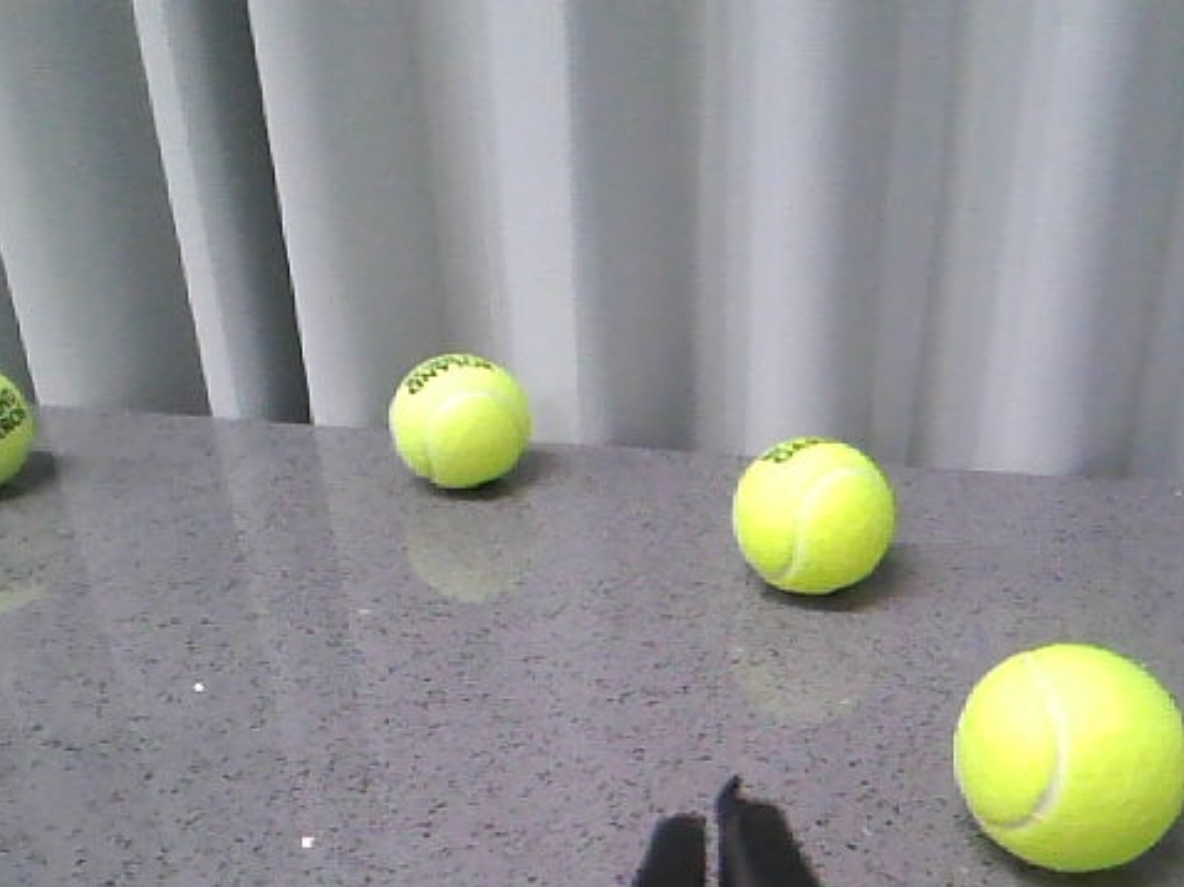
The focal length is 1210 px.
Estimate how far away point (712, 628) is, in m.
0.495
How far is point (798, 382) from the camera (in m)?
0.644
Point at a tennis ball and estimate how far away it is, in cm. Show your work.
Position in the image: (1071, 742)
Endpoints: (1023, 855), (1121, 660)
Apparent size = sqrt((1121 - 1023)^2 + (855 - 660)^2) = 218 px
Real size: about 6.3 cm
Distance from the camera = focal length * real size / apparent size = 1210 * 6.3 / 218 = 35.0 cm
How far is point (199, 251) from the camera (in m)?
0.671
